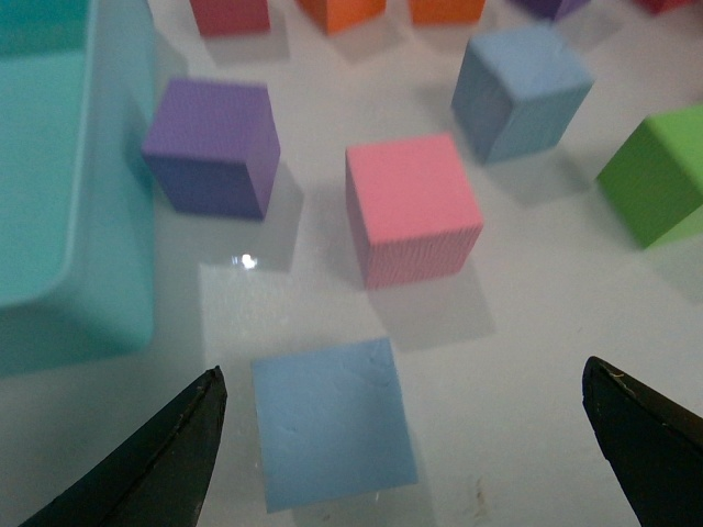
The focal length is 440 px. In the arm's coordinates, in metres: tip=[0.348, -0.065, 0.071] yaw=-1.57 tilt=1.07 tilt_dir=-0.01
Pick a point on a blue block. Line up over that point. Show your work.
Blue block: at (333, 428)
Going straight down, the gripper lands at: (363, 432)
Gap right in the image ≈ -0.011 m
Gap up in the image ≈ 0.001 m
Image right, in the arm's axes = (cos(yaw), sin(yaw)) = (cos(-1.57), sin(-1.57)) = (0.001, -1.000)
Image up, in the arm's axes = (-sin(yaw), cos(yaw)) = (1.000, 0.001)
Move = gap right × image right + gap up × image up = -0.011 × (0.001, -1.000) + 0.001 × (1.000, 0.001) = (0.001, 0.011) m
Goal = tip + move = (0.348, -0.065) + (0.001, 0.011) = (0.349, -0.054) m
Distance to move = √(0.001² + 0.011²) = 0.011 m
Lined up to begin with (within 0.02 m)? 0.011 < 0.02, so yes
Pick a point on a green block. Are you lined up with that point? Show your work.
Green block: at (650, 180)
Going straight down, the gripper lands at: (363, 432)
Gap right in the image ≈ 0.177 m
Gap up in the image ≈ 0.151 m
Image right, in the arm's axes = (cos(yaw), sin(yaw)) = (cos(-1.57), sin(-1.57)) = (0.001, -1.000)
Image up, in the arm's axes = (-sin(yaw), cos(yaw)) = (1.000, 0.001)
Move = gap right × image right + gap up × image up = 0.177 × (0.001, -1.000) + 0.151 × (1.000, 0.001) = (0.151, -0.177) m
Goal = tip + move = (0.348, -0.065) + (0.151, -0.177) = (0.499, -0.242) m
Distance to move = √(0.151² + (-0.177)²) = 0.233 m
Lined up (within 0.02 m)? 0.233 ≥ 0.02, so no
